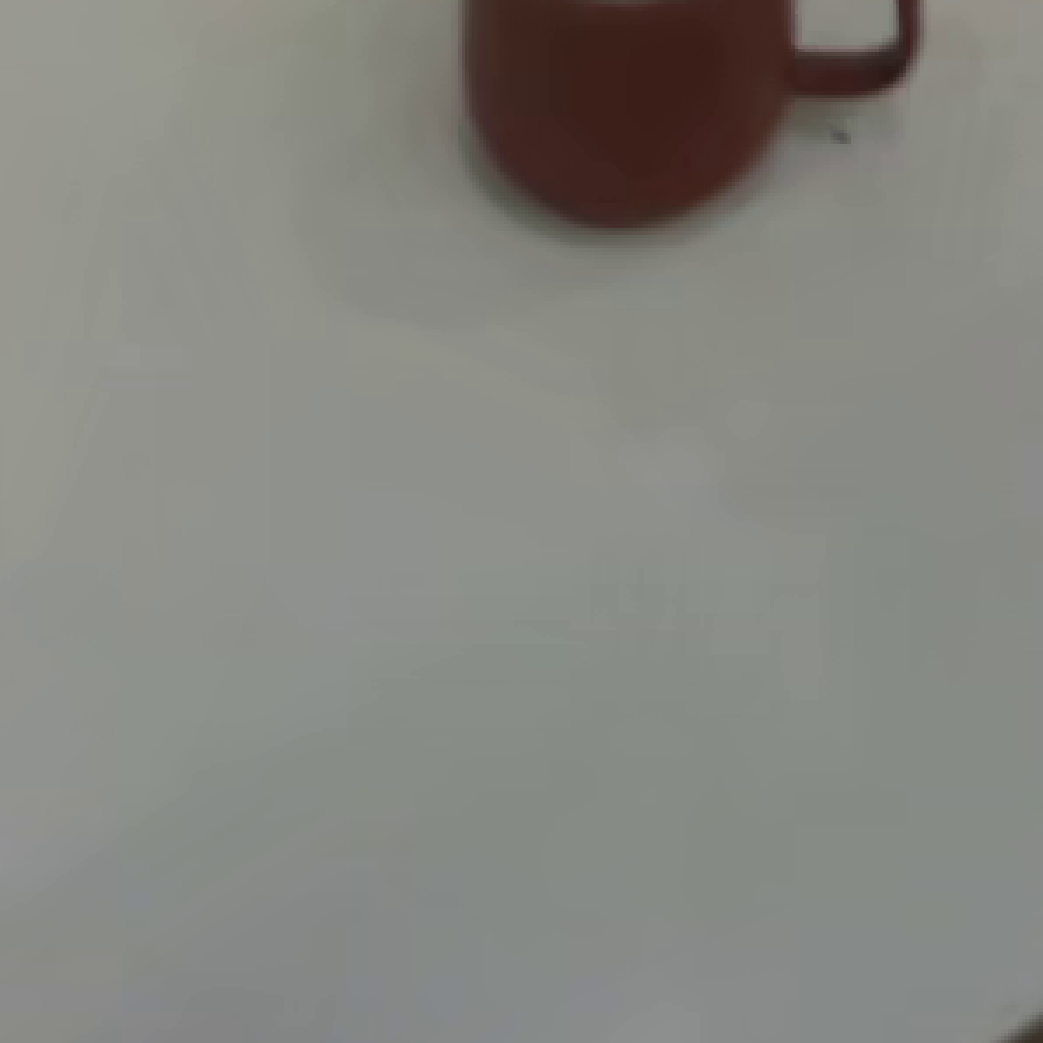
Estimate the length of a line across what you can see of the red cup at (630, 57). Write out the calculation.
Real span ≈ 12.4 cm
Edge pixels: (463, 57), (911, 57)
Span in pixels = 911 - 463 = 448 px
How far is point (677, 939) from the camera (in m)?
0.503
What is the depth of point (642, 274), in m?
0.588
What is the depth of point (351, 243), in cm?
59.4
